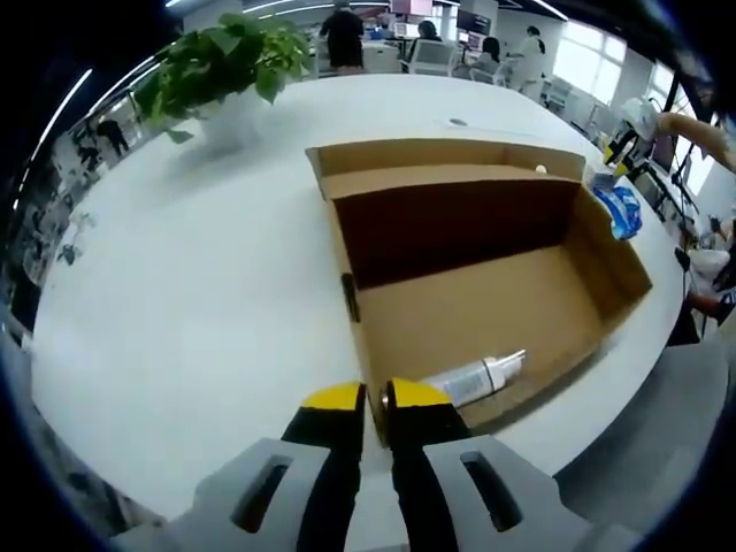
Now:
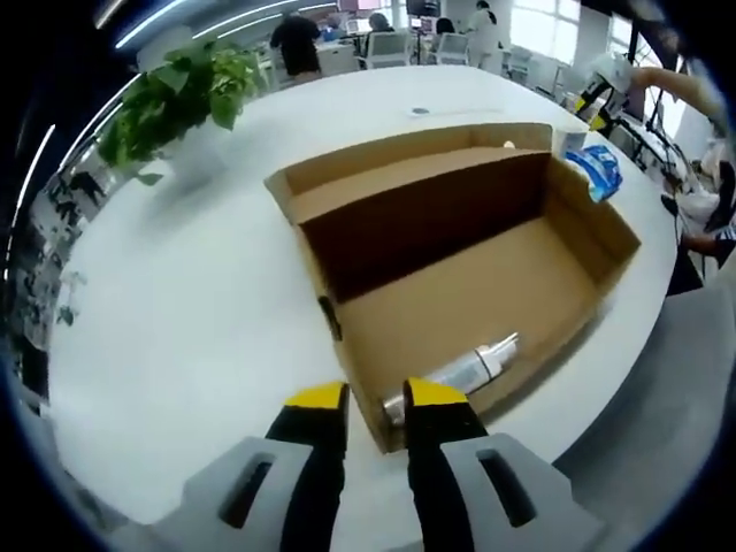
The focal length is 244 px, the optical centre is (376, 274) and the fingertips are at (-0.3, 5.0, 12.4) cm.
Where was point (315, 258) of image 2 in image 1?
[343, 237]
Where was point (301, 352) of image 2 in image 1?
[316, 333]
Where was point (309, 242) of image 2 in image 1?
[339, 220]
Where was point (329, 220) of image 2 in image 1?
[362, 202]
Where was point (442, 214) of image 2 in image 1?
[469, 221]
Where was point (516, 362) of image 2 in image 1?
[519, 380]
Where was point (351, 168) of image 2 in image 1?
[387, 160]
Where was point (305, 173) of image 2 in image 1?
[341, 156]
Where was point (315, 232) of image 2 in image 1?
[345, 213]
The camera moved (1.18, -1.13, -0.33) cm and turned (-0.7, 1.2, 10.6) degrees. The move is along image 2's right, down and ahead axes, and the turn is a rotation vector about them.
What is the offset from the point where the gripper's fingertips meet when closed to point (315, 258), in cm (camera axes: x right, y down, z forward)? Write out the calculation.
Same point in image 1: (343, 237)
Lens distortion: small
With the camera's turn undone = (343, 237) rotated by (0.7, -1.2, -10.6) degrees = (331, 241)
Disparity in y = 241 - 258 = -17 px
Pixels from centre = 241 - 274 = -33 px
Depth = (focal length * move down - pixels from centre * move ahead) / disparity = (244 * (-1.13) - (-33) * (-0.33)) / (-17) = (-275.72 - 10.89) / (-17) = -286.61 / (-17) = 16.9 cm
Right of the camera ~ -4.4 cm
Down from the camera ~ -1.2 cm
From the fingertips = (right, down, depth) - fingertips = (-4.4, -1.2, 16.9) - (-0.3, 5.0, 12.4) = (-4.1, -6.2, 4.5) cm
If I closed now, would that point be between the fingertips? no
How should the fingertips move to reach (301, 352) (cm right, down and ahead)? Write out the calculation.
Same point in image 1: (316, 333)
Lens distortion: too large to triangulate
Depth by eye ~ 20.4 cm
Right of the camera ~ -6.8 cm
Down from the camera ~ 7.0 cm
From the fingertips = (right, down, depth) - fingertips = (-6.8, 7.0, 20.4) - (-0.3, 5.0, 12.4) = (-6.5, 2.0, 8.0) cm
If I closed now, would that point be between the fingertips? no
